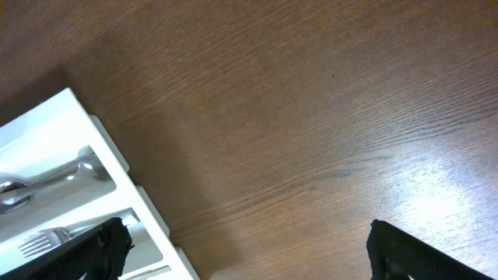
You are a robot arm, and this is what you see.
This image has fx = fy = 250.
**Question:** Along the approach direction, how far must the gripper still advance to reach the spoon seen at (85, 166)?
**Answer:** roughly 224 mm

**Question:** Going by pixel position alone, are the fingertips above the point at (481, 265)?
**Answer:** yes

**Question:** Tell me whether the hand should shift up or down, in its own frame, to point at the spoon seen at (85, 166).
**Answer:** down

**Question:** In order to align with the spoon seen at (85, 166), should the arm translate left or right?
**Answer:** left

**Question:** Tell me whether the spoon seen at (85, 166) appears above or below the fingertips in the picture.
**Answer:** above

